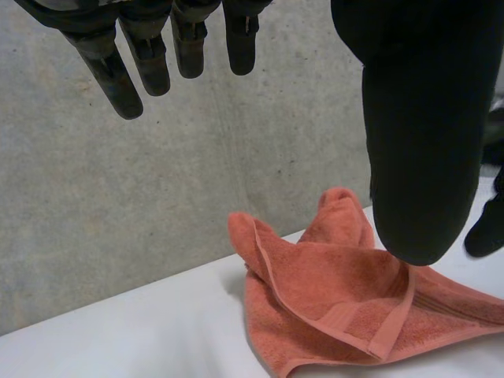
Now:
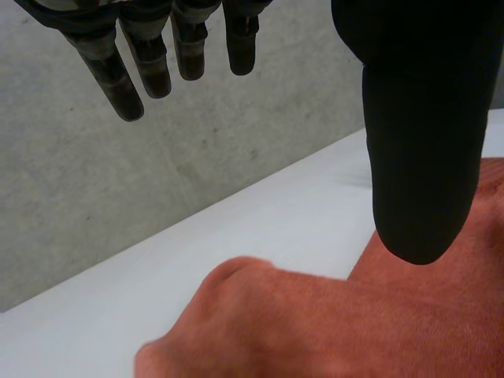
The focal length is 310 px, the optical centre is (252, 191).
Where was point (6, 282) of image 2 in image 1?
[63, 285]
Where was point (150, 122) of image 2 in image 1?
[230, 145]
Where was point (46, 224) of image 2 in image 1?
[111, 233]
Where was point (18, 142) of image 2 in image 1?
[102, 147]
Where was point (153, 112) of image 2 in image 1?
[234, 135]
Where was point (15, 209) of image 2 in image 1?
[86, 214]
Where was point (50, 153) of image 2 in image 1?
[129, 162]
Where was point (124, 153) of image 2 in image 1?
[198, 173]
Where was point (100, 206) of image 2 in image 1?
[165, 223]
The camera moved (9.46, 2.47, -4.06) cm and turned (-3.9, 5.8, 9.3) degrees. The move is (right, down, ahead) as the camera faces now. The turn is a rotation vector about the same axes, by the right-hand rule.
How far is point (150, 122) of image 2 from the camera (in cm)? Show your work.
In image 1: (230, 145)
Lens distortion: small
With the camera's turn undone = (230, 145) rotated by (3.9, -5.8, -9.3) degrees = (189, 129)
Shift in x = 189 - 150 = 39 px
Pixels from centre = 189 - 252 = -63 px
Depth = (focal length * move right - pixels from centre * move ahead) / shift = (310 * 9.46 - (-63) * (-4.06)) / 39 = (2932.6 - 255.78) / 39 = 2676.82 / 39 = 68.6 cm
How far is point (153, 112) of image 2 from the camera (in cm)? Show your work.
In image 1: (234, 135)
Lens distortion: small
With the camera's turn undone = (234, 135) rotated by (3.9, -5.8, -9.3) degrees = (191, 118)
Shift in x = 191 - 153 = 38 px
Pixels from centre = 191 - 252 = -61 px
Depth = (focal length * move right - pixels from centre * move ahead) / shift = (310 * 9.46 - (-61) * (-4.06)) / 38 = (2932.6 - 247.66) / 38 = 2684.94 / 38 = 70.7 cm
